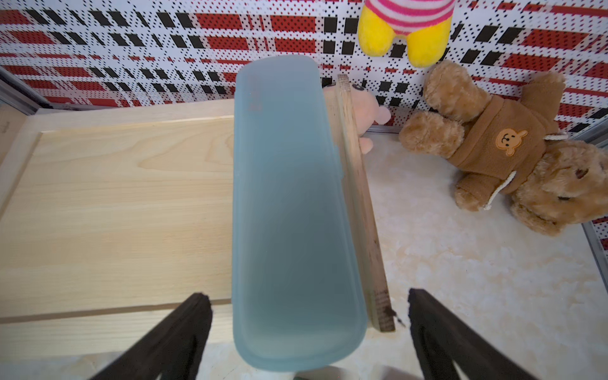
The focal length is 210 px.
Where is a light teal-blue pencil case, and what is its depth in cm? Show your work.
Location: (289, 214)
Opposite edges: (232, 221), (346, 205)
Apparent size = √((346 - 232)² + (221 - 205)²) = 115 px
Physical size ≈ 8.0 cm
Distance from the camera = focal length · physical size / apparent size = 210 · 8.0 / 115 = 14.6 cm
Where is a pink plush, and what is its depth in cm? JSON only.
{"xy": [362, 109], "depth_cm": 36.7}
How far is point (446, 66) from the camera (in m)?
0.326
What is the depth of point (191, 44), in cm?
36.3
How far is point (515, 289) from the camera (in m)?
0.334
